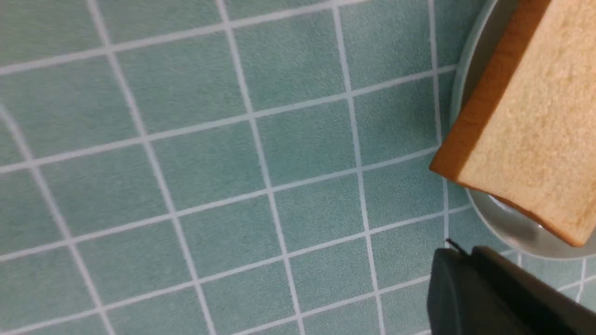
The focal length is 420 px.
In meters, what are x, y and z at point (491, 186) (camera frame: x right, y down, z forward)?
(0.085, 0.006, 0.189)

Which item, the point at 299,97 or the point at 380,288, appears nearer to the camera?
the point at 299,97

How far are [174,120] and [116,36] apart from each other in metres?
0.040

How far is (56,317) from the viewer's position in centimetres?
20.2

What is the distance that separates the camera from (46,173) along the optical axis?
181 millimetres

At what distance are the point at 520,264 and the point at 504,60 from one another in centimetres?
15.0

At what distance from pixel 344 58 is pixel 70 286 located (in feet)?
0.554

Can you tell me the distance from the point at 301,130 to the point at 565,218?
13.7 centimetres

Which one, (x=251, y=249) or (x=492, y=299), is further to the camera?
(x=251, y=249)

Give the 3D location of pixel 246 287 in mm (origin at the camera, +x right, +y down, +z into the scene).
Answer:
(-29, 61, 226)

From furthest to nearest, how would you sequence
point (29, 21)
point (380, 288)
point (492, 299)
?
point (380, 288)
point (29, 21)
point (492, 299)

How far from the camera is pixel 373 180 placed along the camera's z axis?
0.744ft

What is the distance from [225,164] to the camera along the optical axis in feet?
0.662

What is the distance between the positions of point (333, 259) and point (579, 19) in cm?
16.1

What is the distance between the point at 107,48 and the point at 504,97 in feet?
0.547

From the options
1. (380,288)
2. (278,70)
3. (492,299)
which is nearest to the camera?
(492,299)

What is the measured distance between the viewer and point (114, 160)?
187 millimetres

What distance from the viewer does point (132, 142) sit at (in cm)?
18.7

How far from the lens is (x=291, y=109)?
20.2cm

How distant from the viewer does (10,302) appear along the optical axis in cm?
19.4

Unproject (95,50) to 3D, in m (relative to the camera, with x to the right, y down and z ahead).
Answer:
(-0.083, -0.050, 0.171)

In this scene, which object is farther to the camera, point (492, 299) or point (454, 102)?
point (454, 102)

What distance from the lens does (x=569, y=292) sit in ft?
0.980
